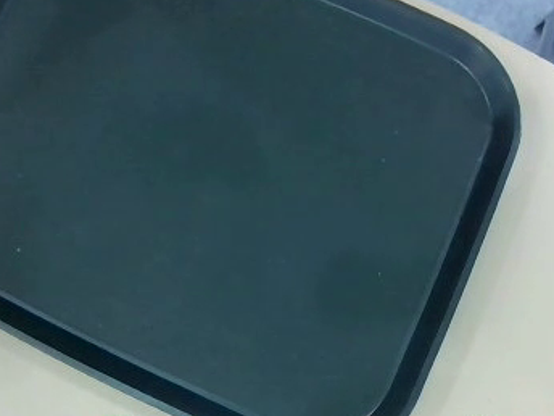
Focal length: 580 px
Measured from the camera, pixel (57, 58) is 34 cm away.
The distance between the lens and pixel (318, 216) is 32 cm.
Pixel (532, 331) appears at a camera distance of 31 cm.
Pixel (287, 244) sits 32 cm from the camera.
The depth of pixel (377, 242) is 32 cm.
